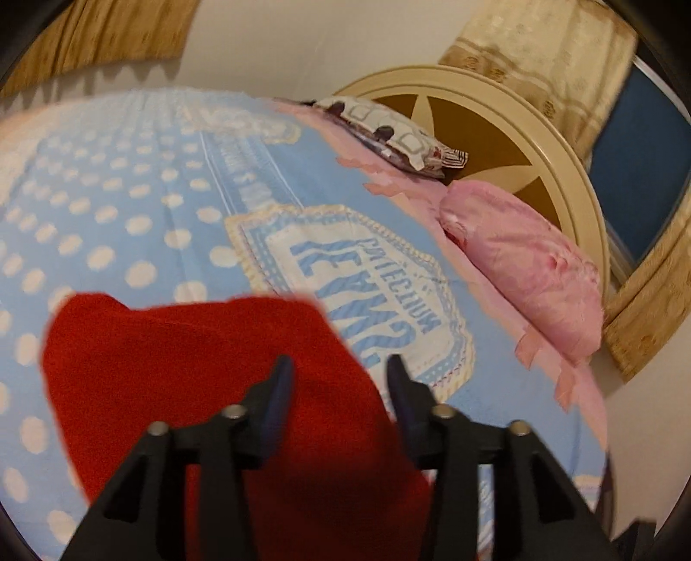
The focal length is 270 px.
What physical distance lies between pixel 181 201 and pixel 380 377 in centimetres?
31.1

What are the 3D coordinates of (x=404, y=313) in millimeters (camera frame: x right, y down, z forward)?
(84, 23, 324)

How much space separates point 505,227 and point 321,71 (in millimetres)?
1717

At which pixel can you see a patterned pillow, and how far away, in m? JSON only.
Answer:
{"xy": [389, 134], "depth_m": 0.781}

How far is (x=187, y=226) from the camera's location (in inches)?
10.07

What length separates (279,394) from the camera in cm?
9.5

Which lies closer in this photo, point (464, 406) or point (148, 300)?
point (148, 300)

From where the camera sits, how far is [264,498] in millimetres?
109

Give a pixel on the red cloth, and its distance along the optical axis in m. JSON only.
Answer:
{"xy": [194, 379], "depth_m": 0.135}

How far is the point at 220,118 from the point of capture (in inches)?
20.13

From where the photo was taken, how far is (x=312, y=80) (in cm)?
143.5

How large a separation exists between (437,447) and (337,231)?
1.114 ft

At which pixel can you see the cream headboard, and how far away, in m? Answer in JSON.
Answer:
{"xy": [539, 142], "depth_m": 0.631}

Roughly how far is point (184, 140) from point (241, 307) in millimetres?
421

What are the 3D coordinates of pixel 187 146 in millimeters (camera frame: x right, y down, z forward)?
(-270, -266, 365)

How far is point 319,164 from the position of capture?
52.2 cm

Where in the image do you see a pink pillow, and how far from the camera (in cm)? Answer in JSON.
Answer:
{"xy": [526, 268], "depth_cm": 46.8}

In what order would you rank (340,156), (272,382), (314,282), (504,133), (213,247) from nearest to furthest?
(272,382) → (213,247) → (314,282) → (340,156) → (504,133)

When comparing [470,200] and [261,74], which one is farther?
[261,74]

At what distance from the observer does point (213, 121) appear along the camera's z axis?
48.3 centimetres

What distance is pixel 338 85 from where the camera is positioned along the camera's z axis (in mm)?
1285
